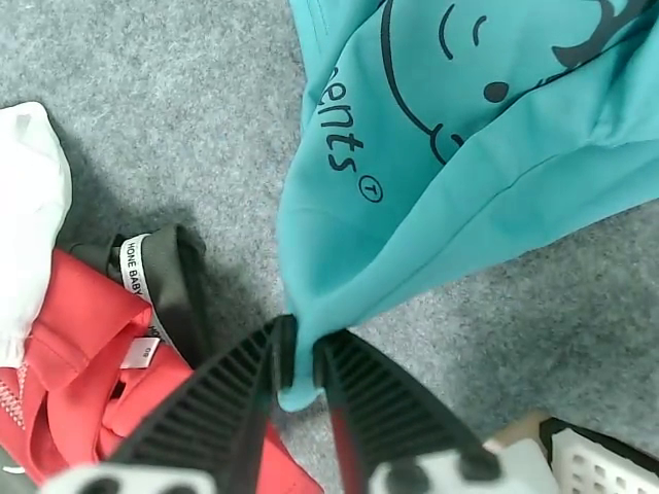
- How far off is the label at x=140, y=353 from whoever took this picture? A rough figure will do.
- 18 cm
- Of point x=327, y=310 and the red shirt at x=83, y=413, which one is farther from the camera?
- The red shirt at x=83, y=413
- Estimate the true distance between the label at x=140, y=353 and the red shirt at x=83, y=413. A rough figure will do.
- 3 cm
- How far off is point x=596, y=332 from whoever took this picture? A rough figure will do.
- 21 cm
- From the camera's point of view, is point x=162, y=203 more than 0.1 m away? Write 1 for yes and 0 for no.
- 1
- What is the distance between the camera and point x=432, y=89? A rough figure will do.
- 17 cm
